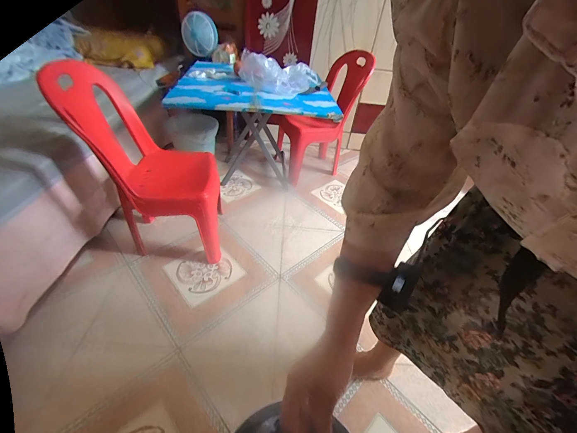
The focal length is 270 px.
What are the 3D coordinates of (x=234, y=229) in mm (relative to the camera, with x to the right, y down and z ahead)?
(-258, 61, 1286)

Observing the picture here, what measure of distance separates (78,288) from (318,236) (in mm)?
968

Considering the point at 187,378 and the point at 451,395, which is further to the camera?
the point at 187,378

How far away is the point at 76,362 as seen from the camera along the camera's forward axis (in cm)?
78.8

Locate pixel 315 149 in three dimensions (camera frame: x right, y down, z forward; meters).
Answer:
(0.187, -0.463, 1.839)

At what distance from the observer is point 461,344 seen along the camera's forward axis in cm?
52.4

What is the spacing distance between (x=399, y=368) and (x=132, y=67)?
2.05m

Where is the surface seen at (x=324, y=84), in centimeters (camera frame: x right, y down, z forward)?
(18.6, -67.7, 137.6)

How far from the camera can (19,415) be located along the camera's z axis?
0.67 m

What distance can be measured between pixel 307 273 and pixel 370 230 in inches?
31.34

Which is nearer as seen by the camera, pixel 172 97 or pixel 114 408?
pixel 114 408

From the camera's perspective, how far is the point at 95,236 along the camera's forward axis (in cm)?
106.2

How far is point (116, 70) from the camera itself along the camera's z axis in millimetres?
1636

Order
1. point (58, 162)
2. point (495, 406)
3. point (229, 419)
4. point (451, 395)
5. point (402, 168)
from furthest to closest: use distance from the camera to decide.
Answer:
1. point (58, 162)
2. point (229, 419)
3. point (451, 395)
4. point (495, 406)
5. point (402, 168)

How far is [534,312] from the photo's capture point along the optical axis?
1.329ft

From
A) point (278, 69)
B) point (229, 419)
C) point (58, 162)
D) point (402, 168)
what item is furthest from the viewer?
point (278, 69)

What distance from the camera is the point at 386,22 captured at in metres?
1.57

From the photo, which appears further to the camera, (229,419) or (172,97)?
(172,97)

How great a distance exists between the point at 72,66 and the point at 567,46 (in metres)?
1.06

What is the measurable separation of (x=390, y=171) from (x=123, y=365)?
0.92 m

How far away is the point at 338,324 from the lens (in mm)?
344

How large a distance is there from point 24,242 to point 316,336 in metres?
0.97

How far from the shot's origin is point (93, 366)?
788mm
